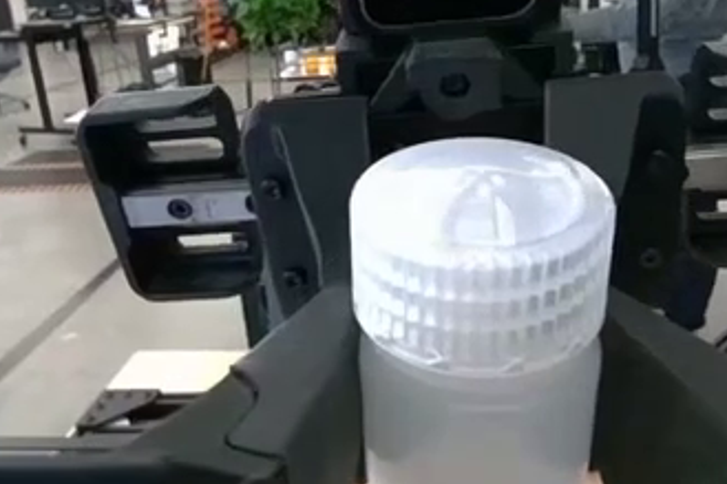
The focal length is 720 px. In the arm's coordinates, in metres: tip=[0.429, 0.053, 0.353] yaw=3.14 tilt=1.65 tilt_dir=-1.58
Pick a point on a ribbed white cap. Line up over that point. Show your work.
Ribbed white cap: pixel (478, 242)
Where the gripper would land: (484, 318)
Gap right in the image ≈ -0.002 m
Gap up in the image ≈ -0.025 m (measured in the arm's xy plane; from this camera angle, the point appears above the landing spot)
Image right, in the arm's axes = (cos(yaw), sin(yaw)) = (cos(3.14), sin(3.14)) = (-1.000, 0.002)
Image up, in the arm's axes = (-sin(yaw), cos(yaw)) = (-0.002, -1.000)
Move = gap right × image right + gap up × image up = -0.002 × (-1.000, 0.002) + (-0.025) × (-0.002, -1.000) = (0.002, 0.025) m
Target = tip + move = (0.429, 0.053) + (0.002, 0.025) = (0.431, 0.078) m
Distance to move = √(0.002² + 0.025²) = 0.025 m
Lined up to begin with (within 0.02 m)? 0.025 ≥ 0.02, so no
